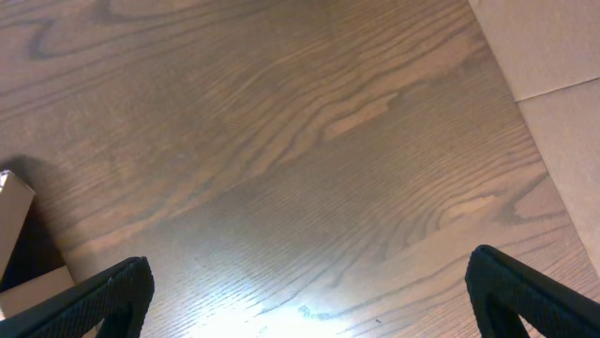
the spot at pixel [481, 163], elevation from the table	0 mm.
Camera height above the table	400 mm.
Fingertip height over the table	305 mm.
